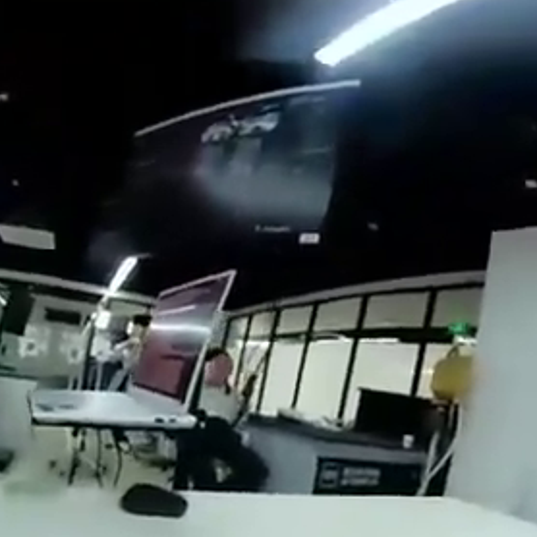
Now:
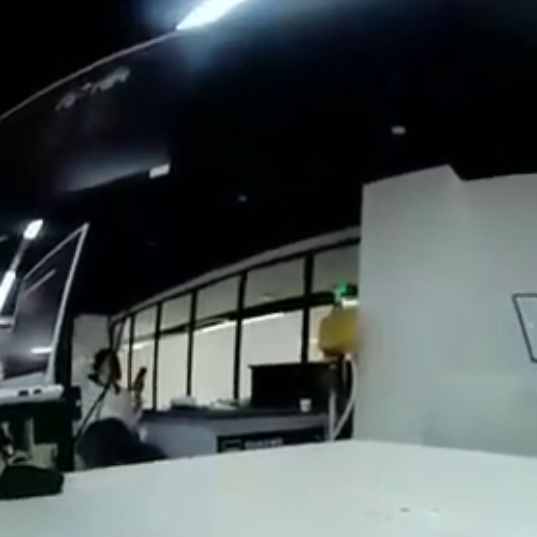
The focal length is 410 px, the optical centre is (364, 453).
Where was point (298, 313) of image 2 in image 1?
[414, 346]
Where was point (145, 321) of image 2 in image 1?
[262, 323]
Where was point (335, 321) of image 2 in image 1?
[449, 366]
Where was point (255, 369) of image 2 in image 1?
[364, 393]
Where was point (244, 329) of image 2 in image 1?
[359, 349]
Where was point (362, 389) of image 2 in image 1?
[465, 436]
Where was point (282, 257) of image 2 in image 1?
[407, 288]
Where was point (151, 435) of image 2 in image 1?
[254, 441]
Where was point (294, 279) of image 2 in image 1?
[415, 310]
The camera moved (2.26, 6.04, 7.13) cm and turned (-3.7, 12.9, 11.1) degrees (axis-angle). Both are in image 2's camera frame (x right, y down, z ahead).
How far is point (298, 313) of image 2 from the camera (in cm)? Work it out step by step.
In image 1: (414, 346)
Lens distortion: too large to triangulate
Depth by eye: about 382.8 cm
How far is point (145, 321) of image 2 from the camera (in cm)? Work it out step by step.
In image 1: (262, 323)
Lens distortion: too large to triangulate
Depth by eye: about 460.5 cm
